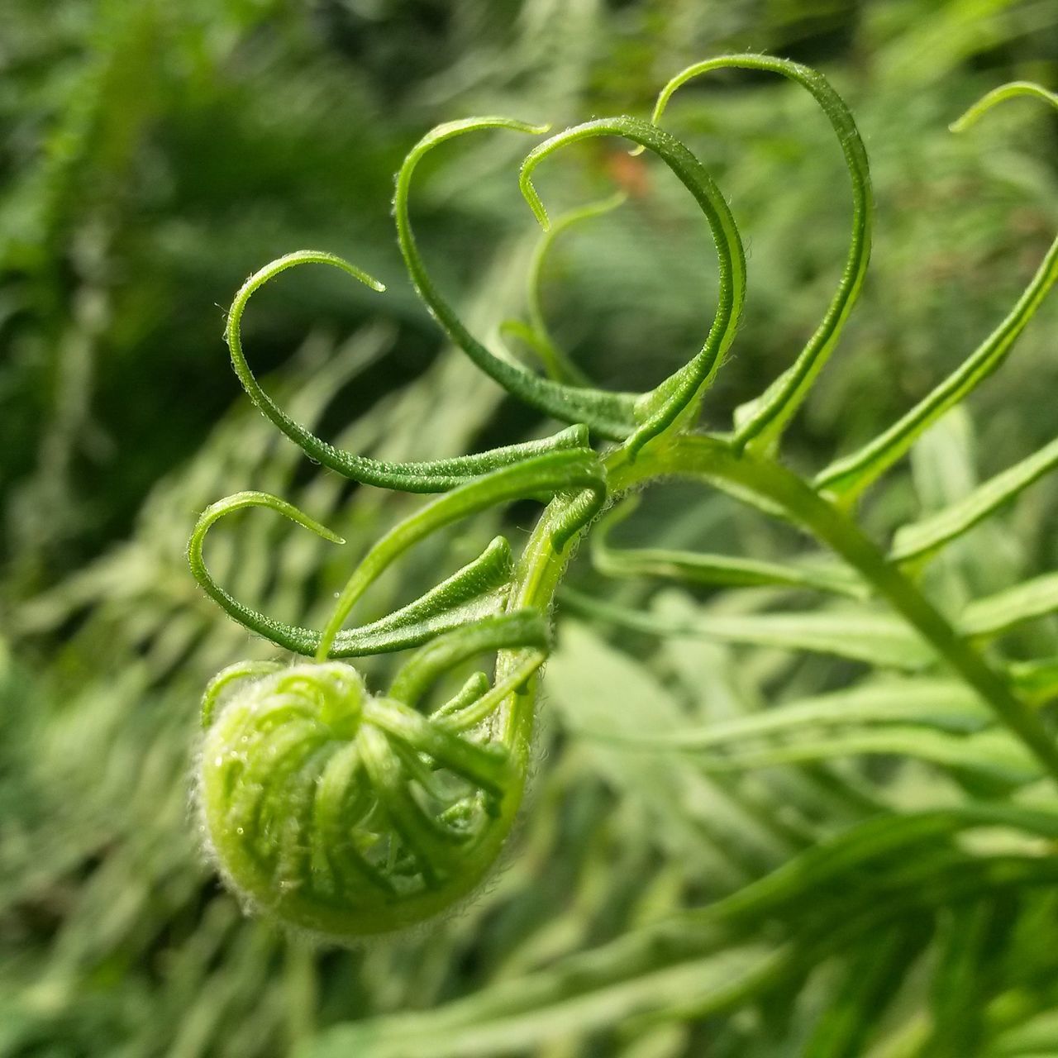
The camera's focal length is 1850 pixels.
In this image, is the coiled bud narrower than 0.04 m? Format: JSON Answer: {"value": true}
